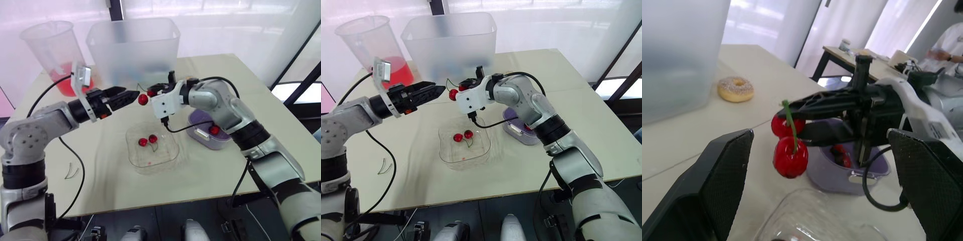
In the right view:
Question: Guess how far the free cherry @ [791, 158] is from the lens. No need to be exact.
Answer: approx. 14 centimeters

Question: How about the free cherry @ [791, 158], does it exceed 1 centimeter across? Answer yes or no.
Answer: yes

